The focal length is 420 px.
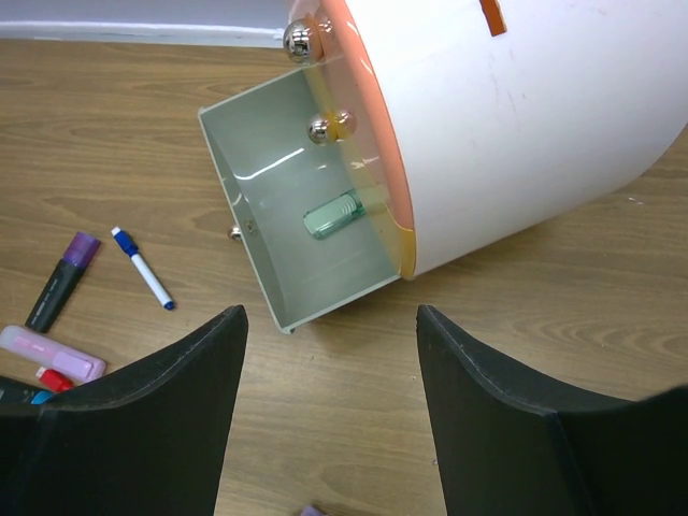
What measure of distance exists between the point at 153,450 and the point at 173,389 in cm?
1.3

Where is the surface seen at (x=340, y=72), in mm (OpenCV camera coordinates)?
(-3, -91, 204)

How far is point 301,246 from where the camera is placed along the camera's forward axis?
1.295 ft

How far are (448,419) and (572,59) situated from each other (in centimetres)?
16.9

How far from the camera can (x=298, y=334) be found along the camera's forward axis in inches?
15.25

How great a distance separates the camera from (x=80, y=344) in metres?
0.413

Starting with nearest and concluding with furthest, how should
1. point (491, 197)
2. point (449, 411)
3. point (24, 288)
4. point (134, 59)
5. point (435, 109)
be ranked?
point (449, 411)
point (435, 109)
point (491, 197)
point (24, 288)
point (134, 59)

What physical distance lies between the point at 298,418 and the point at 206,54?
17.54 inches

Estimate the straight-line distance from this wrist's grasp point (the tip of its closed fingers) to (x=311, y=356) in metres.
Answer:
0.241

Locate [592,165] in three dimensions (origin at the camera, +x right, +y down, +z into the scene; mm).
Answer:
(133, -51, 226)

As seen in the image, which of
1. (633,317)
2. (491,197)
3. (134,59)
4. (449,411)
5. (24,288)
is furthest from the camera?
(134,59)

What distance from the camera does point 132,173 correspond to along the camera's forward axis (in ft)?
1.559

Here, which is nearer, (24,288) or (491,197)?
(491,197)

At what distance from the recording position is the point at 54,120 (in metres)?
0.519

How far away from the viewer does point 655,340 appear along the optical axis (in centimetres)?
34.5

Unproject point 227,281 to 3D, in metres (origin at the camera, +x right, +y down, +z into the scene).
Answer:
(-0.117, 0.021, 0.415)

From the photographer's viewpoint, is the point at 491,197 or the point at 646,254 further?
the point at 646,254

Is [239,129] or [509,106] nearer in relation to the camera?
[509,106]

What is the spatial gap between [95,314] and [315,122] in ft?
1.004

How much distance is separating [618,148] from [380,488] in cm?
29.3

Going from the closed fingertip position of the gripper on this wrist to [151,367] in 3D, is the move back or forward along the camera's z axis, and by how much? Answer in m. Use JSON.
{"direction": "back", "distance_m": 0.056}

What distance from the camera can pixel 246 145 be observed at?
15.69 inches

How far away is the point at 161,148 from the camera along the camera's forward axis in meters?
0.482

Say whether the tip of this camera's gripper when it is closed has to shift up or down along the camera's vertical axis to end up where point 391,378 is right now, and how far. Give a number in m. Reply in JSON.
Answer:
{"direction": "down", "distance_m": 0.083}

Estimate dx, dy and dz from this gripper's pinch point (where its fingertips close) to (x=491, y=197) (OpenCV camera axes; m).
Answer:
(0.081, -0.052, 0.068)

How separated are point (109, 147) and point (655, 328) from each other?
588 millimetres

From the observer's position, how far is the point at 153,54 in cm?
53.7
